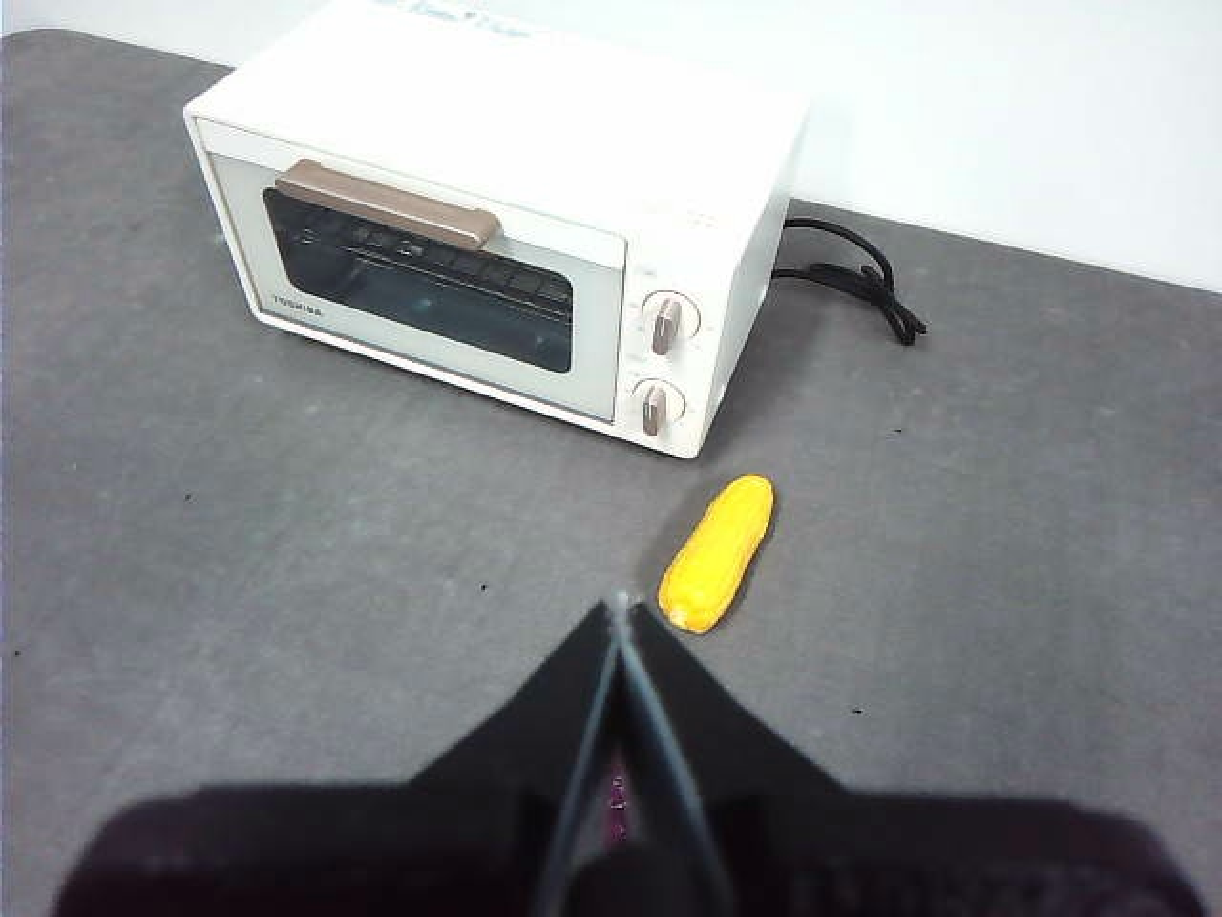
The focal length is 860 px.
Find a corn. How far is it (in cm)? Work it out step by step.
Position in the image: (707, 572)
Edge pixels: (692, 537), (746, 564)
Size in the image = sqrt((746 - 692)**2 + (564 - 537)**2) = 60 px
Real size ~ 3.9 cm
Distance = focal length * real size / size in the image = 860 * 3.9 / 60 = 55.9 cm
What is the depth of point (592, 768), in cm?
9.6
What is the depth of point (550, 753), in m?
0.08
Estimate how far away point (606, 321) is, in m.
0.55
